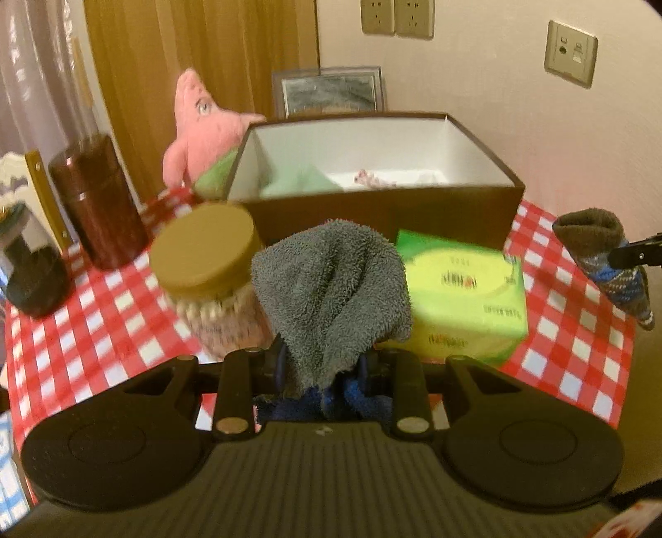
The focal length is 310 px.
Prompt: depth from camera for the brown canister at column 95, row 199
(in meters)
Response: 0.33

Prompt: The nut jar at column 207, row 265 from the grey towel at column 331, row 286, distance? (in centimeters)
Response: 12

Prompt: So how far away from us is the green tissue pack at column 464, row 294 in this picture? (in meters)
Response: 0.24

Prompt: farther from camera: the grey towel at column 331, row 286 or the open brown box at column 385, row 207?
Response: open brown box

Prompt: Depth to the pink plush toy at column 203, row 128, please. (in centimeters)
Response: 44

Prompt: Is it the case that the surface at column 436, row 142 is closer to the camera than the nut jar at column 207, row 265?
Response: No

